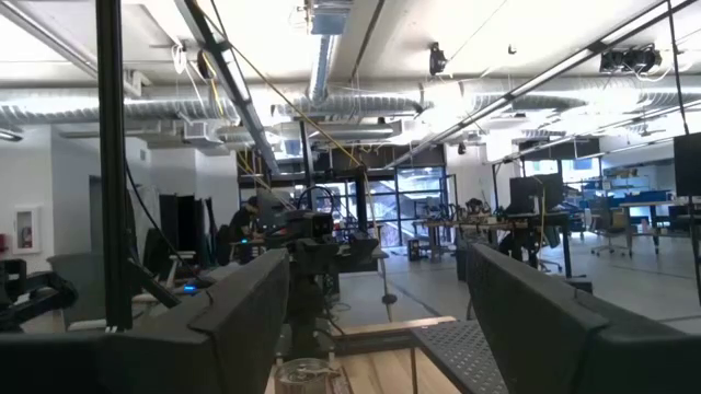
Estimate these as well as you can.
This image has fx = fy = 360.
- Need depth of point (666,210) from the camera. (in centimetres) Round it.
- 520 centimetres
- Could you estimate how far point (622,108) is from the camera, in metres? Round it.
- 4.69 metres
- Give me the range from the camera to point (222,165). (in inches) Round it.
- 193 inches
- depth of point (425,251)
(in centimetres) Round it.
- 559 centimetres
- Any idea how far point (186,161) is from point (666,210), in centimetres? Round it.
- 690 centimetres
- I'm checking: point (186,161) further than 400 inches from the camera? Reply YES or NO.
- NO
